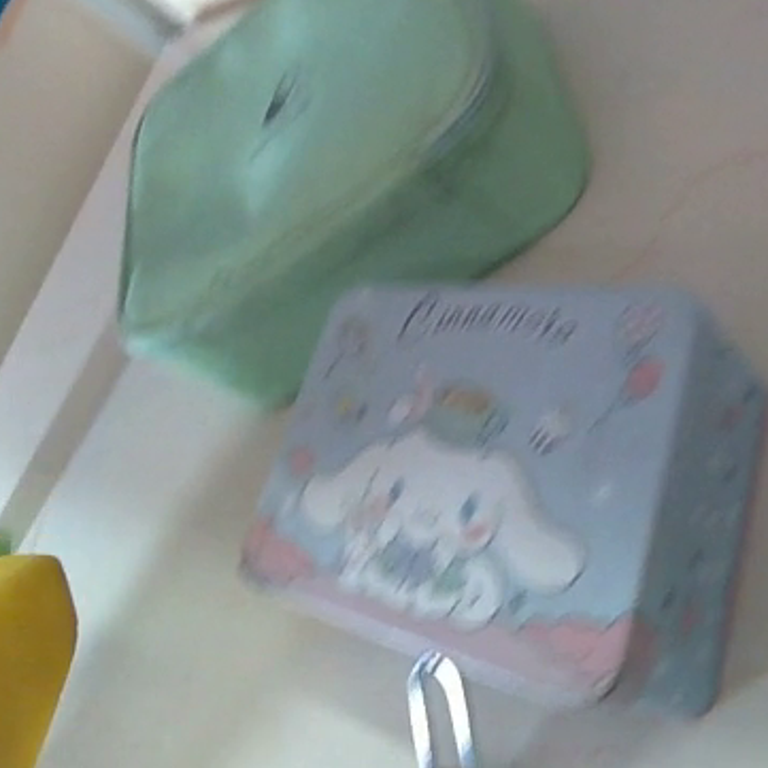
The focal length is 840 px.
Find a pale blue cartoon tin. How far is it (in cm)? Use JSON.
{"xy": [509, 486], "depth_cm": 27.2}
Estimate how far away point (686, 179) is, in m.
0.385
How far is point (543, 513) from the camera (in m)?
0.261
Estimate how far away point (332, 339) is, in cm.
36.0
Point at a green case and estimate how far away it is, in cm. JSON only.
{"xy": [377, 128], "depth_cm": 38.8}
